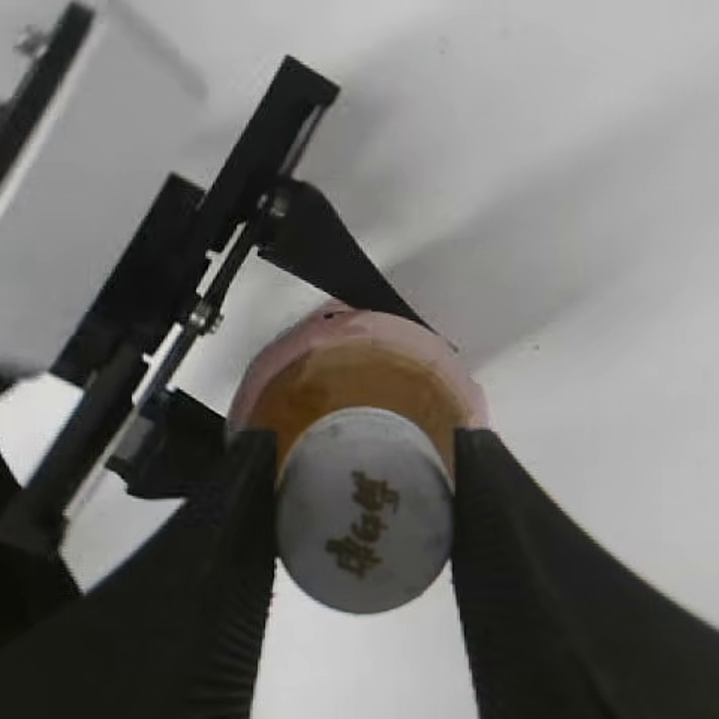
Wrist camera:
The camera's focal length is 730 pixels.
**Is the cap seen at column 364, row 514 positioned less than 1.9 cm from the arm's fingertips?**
yes

